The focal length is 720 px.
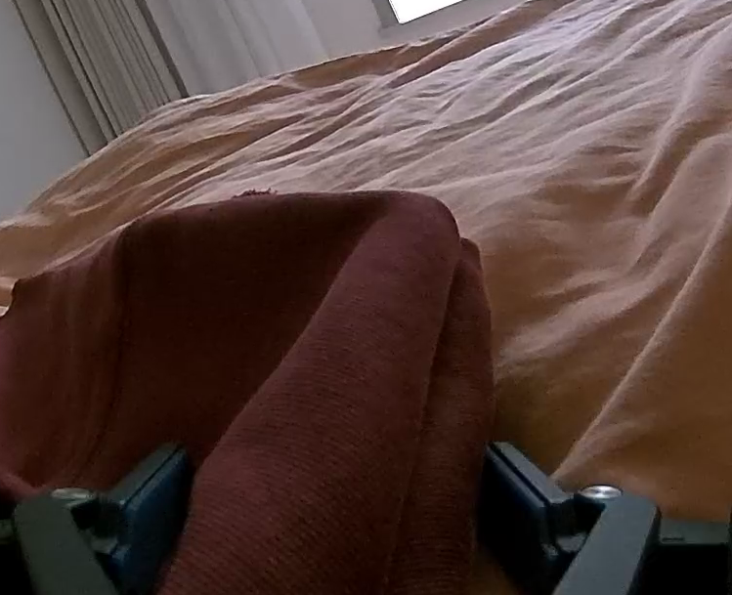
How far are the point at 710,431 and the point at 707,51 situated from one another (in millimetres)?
263

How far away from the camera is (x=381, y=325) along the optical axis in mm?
133

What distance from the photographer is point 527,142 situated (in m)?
0.312

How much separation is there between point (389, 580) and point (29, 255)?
603mm

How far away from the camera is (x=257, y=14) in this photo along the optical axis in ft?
8.493

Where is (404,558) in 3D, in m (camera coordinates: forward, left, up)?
(0.110, -0.006, -0.041)

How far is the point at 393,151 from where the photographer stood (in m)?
0.400

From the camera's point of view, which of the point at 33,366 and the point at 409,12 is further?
the point at 409,12

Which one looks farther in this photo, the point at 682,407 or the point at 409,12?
the point at 409,12

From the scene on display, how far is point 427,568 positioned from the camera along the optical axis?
0.110 meters

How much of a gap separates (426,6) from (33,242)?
2.443m

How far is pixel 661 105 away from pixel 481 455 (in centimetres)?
21.3

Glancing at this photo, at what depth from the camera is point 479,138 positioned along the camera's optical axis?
349mm

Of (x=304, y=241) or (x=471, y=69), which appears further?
(x=471, y=69)

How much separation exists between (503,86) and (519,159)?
15.8cm

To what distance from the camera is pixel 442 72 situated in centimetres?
55.5

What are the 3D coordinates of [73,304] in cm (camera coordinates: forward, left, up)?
(22.4, 9.5, -0.2)

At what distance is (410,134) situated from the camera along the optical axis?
0.417 metres

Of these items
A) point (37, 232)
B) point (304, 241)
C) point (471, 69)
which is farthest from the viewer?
point (37, 232)

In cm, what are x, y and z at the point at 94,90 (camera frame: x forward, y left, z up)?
(278.0, 112.3, 86.3)

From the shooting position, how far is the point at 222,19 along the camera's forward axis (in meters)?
2.613

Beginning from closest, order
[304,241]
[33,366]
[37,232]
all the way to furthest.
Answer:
[304,241]
[33,366]
[37,232]

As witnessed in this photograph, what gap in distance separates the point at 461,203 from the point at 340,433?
17.2 cm
